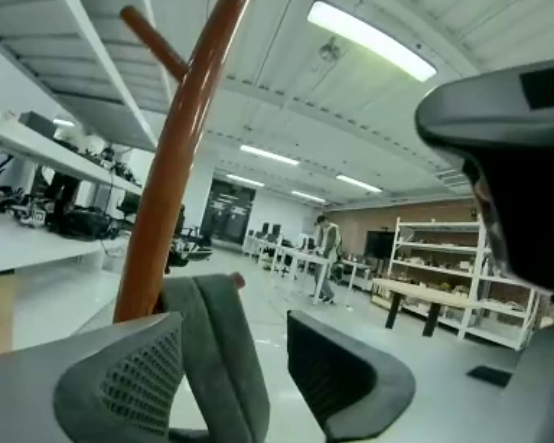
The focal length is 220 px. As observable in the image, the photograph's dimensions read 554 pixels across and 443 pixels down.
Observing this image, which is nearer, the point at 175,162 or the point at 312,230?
the point at 175,162

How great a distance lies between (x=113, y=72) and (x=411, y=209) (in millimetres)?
5745

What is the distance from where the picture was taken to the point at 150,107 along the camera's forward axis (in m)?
1.694

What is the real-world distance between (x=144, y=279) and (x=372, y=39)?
2050mm

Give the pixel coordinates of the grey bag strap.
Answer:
(215, 383)

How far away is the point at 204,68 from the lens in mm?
149

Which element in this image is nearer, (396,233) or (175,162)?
(175,162)

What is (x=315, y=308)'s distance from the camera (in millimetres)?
3503

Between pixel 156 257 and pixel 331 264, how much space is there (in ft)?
12.995

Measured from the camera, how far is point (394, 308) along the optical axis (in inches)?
73.09

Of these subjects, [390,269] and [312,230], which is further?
[312,230]

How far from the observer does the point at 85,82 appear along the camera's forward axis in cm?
70.8

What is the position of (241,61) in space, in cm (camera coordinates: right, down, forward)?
(-36.6, -194.9, 224.5)

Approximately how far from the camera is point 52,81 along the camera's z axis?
2.136 feet

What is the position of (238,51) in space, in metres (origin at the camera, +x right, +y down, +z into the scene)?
(-0.371, -1.960, 2.074)

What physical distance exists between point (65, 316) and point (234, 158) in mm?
4746

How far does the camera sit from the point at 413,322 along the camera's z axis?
3.869 metres

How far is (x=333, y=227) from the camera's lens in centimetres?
383.0
